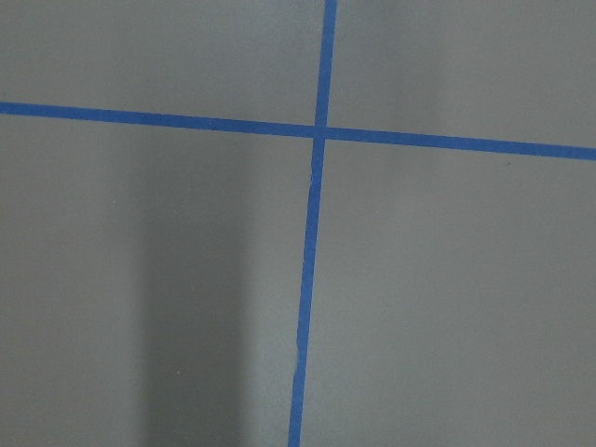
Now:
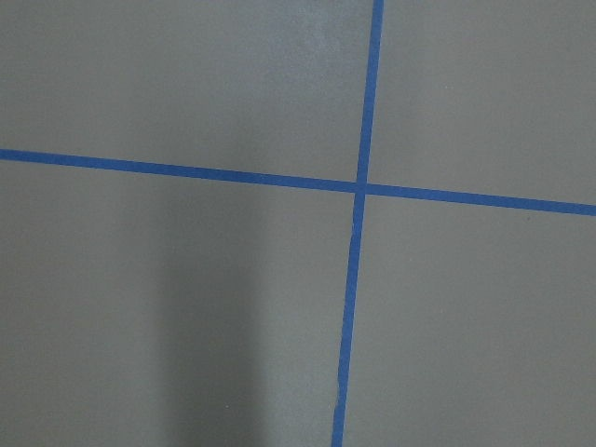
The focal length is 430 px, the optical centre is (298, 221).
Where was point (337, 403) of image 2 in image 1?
[297, 368]
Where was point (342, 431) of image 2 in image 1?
[302, 397]
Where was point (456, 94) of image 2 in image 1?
[427, 23]
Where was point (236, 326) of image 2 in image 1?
[185, 287]
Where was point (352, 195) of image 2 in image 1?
[311, 140]
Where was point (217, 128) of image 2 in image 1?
[157, 67]
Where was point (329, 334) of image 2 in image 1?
[286, 294]
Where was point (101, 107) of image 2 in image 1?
[27, 47]
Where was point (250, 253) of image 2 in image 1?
[199, 208]
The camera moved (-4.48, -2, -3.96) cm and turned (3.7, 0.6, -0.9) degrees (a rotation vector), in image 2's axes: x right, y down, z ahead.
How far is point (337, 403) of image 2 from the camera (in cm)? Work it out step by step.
Match in image 1: (297, 368)
Lens distortion: small
Without the rotation = (297, 368) rotated by (-3.7, -0.6, 0.9) degrees = (290, 400)
Disparity in x = 290 - 337 = -47 px
Pixels from centre = 290 - 298 = -8 px
Depth = (focal length × move right - pixels from centre × move ahead) / disparity = (430 × (-4.48) - (-8) × (-3.96)) / (-47) = (-1926.4 - 31.68) / (-47) = -1958.08 / (-47) = 41.7 cm
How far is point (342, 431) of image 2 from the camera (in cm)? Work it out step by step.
Match in image 1: (302, 397)
Lens distortion: small
Without the rotation = (302, 397) rotated by (-3.7, -0.6, 0.9) degrees = (294, 430)
Disparity in x = 294 - 342 = -48 px
Pixels from centre = 294 - 298 = -4 px
Depth = (focal length × move right - pixels from centre × move ahead) / disparity = (430 × (-4.48) - (-4) × (-3.96)) / (-48) = (-1926.4 - 15.84) / (-48) = -1942.24 / (-48) = 40.5 cm
